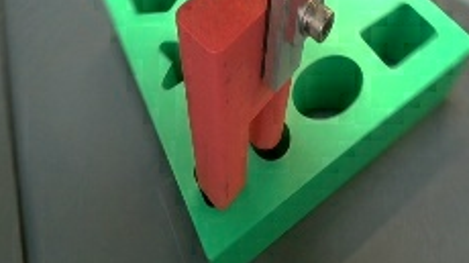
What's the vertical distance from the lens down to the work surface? 23.4 centimeters
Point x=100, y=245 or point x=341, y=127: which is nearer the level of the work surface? point x=100, y=245
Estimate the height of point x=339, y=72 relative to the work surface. 3.6 centimeters
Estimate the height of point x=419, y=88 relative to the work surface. 4.9 centimeters
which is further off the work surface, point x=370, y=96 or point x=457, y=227 point x=370, y=96
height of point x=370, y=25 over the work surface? 4.8 centimeters
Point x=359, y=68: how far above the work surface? 4.9 centimeters
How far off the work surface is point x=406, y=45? 2.3 centimeters
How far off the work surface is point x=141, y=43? 4.9 centimeters
